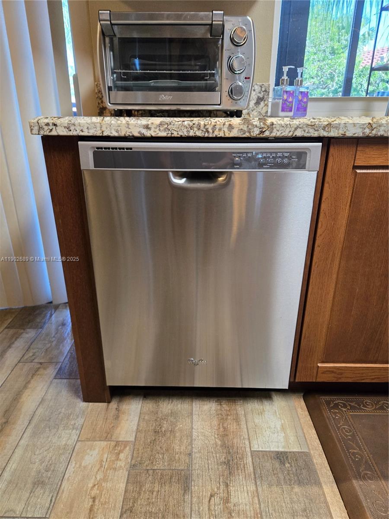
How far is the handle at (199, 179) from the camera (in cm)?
90.1
